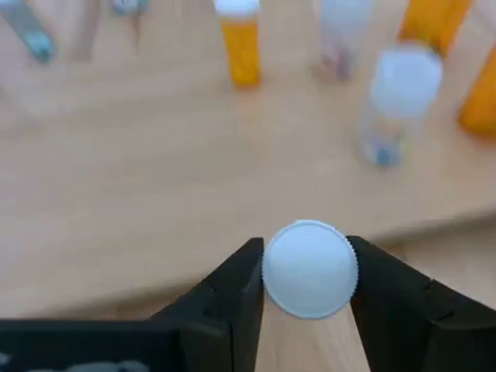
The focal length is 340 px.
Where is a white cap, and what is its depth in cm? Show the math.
Location: (309, 262)
Endpoints: (310, 220), (310, 318)
Apparent size = 318 − 220 = 98 px
Actual size ≈ 2.6 cm
Distance = focal length × actual size ÷ apparent size = 340 × 2.6 ÷ 98 = 9.0 cm
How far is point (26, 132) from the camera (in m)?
0.23
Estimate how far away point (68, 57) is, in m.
0.35
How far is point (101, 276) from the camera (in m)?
0.18
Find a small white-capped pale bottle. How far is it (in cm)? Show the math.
Location: (408, 77)
Endpoints: (370, 96), (426, 112)
Apparent size = √((426 − 370)² + (112 − 96)²) = 58 px
Actual size ≈ 2.9 cm
Distance = focal length × actual size ÷ apparent size = 340 × 2.9 ÷ 58 = 17.0 cm
